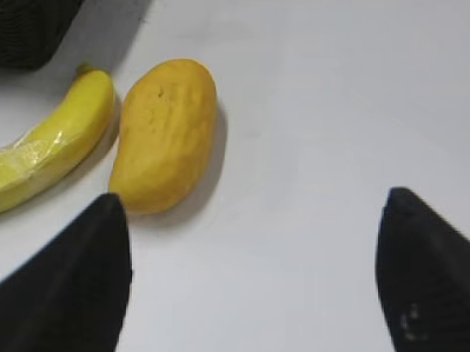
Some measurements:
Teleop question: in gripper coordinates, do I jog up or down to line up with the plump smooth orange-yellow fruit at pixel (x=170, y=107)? down
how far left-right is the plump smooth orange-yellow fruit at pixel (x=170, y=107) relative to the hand left 51 millimeters
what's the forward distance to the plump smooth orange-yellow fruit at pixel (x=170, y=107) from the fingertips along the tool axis approximately 236 millimeters
